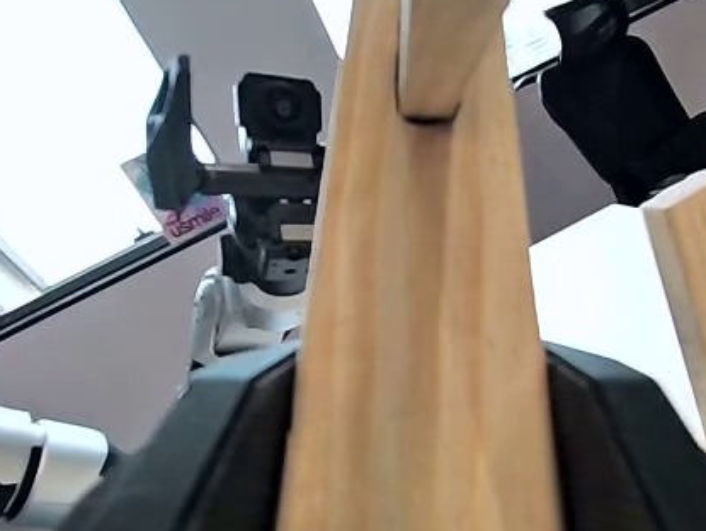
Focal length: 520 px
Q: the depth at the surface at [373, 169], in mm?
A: approx. 97 mm
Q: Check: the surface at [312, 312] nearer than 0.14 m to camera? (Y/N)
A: Y
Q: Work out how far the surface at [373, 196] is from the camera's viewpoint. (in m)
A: approx. 0.095 m
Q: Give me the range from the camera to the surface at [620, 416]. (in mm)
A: approx. 59 mm
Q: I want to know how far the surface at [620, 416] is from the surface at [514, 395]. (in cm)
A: approx. 1.8 cm
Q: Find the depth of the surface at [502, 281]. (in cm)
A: approx. 8.6 cm
